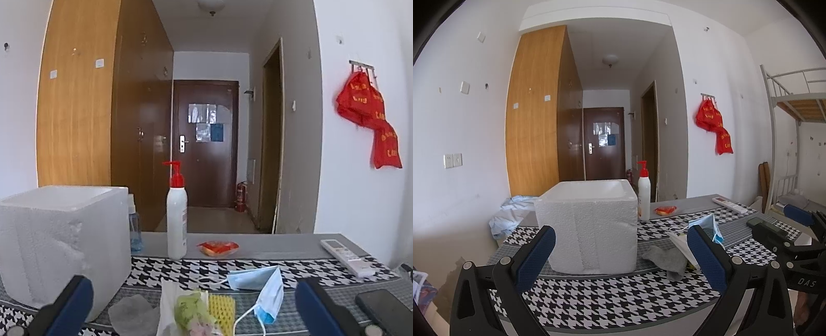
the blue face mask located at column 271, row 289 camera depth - 33 cm
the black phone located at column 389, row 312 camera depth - 27 cm
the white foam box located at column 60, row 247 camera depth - 26 cm
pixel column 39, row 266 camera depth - 26 cm
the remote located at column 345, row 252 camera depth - 49 cm
